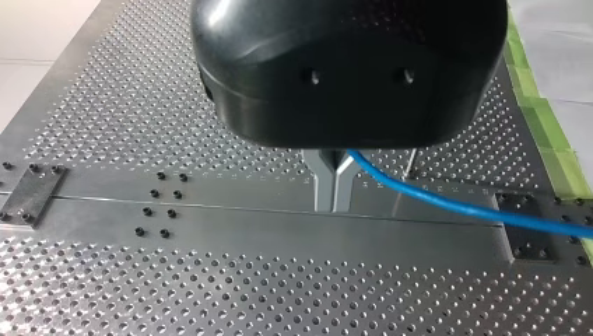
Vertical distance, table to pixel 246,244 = 0.0 cm
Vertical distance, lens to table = 43.9 cm
